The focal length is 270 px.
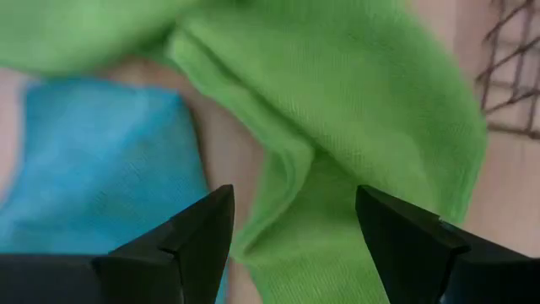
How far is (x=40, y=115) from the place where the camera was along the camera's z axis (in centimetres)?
16.5

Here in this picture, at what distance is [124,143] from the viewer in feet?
0.49

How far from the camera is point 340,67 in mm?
152

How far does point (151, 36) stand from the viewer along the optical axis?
6.19 inches

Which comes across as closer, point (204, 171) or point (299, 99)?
point (299, 99)

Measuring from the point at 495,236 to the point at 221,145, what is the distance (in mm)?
174

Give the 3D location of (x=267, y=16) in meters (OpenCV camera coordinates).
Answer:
(-0.002, -0.080, 0.158)

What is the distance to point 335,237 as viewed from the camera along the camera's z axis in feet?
0.50

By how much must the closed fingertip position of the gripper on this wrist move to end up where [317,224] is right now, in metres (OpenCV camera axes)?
(0.016, 0.021, 0.047)

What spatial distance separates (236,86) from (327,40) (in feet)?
0.19

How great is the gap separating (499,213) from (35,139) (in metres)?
0.29

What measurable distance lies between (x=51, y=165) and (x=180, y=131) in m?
0.08

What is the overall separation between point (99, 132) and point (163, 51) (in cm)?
6.2

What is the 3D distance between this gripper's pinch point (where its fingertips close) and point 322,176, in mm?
53

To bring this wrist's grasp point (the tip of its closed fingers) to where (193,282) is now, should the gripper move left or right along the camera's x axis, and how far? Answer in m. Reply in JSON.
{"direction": "left", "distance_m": 0.029}

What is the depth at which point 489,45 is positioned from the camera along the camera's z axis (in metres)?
0.17

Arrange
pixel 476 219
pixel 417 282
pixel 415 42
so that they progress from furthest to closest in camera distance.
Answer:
1. pixel 476 219
2. pixel 415 42
3. pixel 417 282

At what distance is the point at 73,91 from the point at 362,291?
0.21 meters

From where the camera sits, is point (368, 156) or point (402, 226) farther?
point (368, 156)

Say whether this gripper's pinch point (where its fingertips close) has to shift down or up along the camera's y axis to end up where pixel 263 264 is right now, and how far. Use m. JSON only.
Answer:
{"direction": "down", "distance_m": 0.043}

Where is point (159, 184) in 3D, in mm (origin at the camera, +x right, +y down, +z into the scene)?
(-61, 16, 149)

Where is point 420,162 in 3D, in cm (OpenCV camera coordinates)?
(8.1, 0.4, 14.8)

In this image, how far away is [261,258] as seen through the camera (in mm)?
155

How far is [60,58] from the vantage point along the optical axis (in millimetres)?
150

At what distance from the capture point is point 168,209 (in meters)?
0.15

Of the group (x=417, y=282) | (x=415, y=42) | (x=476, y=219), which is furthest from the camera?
(x=476, y=219)
